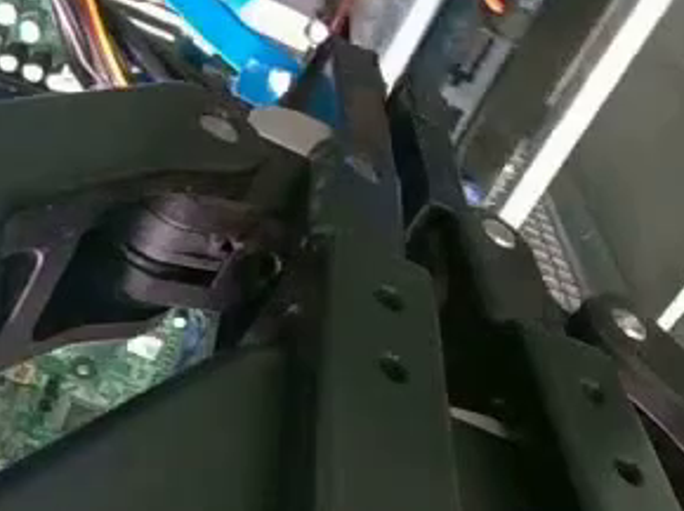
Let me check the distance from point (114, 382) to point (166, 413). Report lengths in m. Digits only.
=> 0.358
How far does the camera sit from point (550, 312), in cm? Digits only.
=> 11.6
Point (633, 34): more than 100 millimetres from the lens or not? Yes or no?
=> Yes.
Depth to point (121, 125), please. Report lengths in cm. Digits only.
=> 10.0
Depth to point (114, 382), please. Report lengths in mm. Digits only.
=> 421
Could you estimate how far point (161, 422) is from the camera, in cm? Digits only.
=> 7.5
